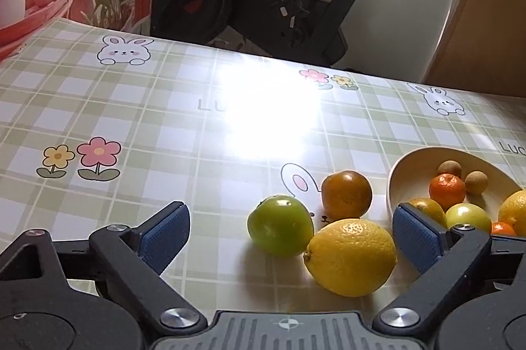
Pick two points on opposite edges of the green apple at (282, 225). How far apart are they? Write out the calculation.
Actual span ≈ 4.4 cm
Endpoints: (260, 249), (303, 204)
Apparent span = √((303 - 260)² + (249 - 204)²) = 62 px
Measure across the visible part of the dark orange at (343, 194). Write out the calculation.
Actual span ≈ 4.2 cm
Endpoints: (321, 198), (372, 191)
Apparent span = √((372 - 321)² + (198 - 191)²) = 51 px
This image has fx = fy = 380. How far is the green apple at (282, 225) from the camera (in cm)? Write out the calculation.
Distance = focal length × actual span / apparent span = 380 × 4.4 / 62 = 27.0 cm
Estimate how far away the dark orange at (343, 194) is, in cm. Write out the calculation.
Distance = focal length × actual span / apparent span = 380 × 4.2 / 51 = 31.3 cm
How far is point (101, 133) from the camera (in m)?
0.32
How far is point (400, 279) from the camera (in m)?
0.27
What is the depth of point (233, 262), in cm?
25.6
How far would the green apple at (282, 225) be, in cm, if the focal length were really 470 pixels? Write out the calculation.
Distance = focal length × actual span / apparent span = 470 × 4.4 / 62 = 33.4 cm
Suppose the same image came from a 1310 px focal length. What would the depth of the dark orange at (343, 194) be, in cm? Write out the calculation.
Distance = focal length × actual span / apparent span = 1310 × 4.2 / 51 = 107.9 cm
